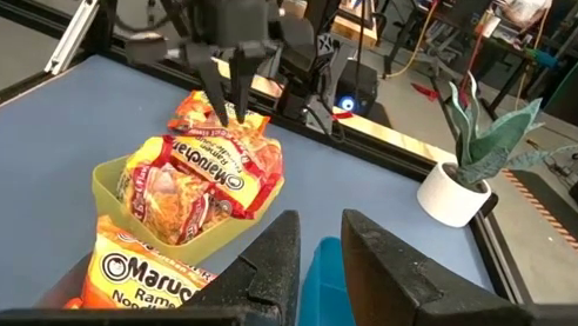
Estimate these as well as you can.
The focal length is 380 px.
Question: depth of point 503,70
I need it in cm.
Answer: 414.4 cm, roughly.

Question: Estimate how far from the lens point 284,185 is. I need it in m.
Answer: Close to 0.570 m.

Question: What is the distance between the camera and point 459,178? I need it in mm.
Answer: It's roughly 619 mm from the lens.

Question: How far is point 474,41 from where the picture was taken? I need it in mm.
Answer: Roughly 3679 mm from the viewpoint.

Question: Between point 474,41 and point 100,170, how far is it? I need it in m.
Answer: I get 4.033 m.

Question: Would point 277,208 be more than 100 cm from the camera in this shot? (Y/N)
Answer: N

